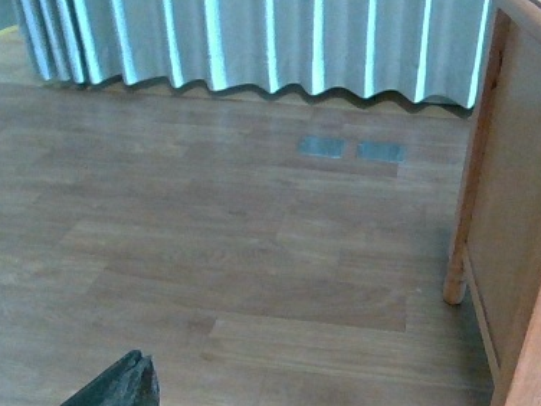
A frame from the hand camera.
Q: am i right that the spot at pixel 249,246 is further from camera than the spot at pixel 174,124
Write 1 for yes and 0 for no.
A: 0
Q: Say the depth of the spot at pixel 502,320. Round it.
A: 0.61 m
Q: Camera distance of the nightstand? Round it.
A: 0.57 m
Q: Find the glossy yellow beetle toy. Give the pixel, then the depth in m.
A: no glossy yellow beetle toy in this image
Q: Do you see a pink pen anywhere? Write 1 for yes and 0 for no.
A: 0
